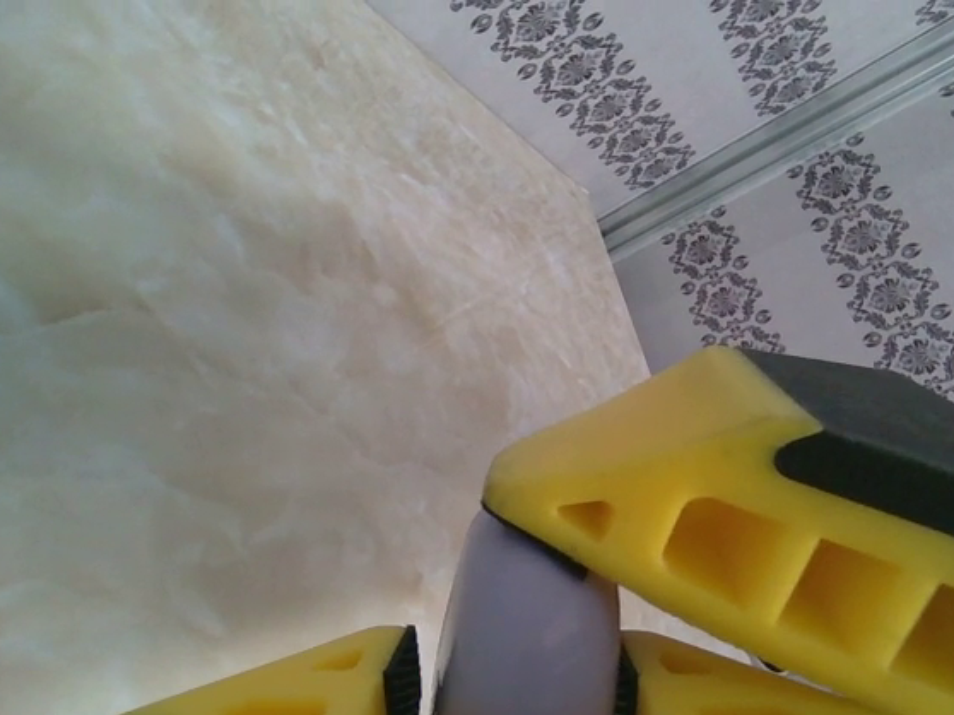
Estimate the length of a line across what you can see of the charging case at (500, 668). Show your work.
Real span ≈ 2.1 cm
Endpoints: (437, 663), (618, 679)
Span in the image = sqrt((618 - 437)^2 + (679 - 663)^2) = 182 px
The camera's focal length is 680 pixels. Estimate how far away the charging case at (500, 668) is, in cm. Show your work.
Distance = focal length * real span / span in the image = 680 * 2.1 / 182 = 7.8 cm
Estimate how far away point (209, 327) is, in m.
0.212
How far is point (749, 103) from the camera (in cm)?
59.5
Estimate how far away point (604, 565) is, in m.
0.076
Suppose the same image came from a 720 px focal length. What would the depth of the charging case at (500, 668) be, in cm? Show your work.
Distance = focal length * real span / span in the image = 720 * 2.1 / 182 = 8.3 cm
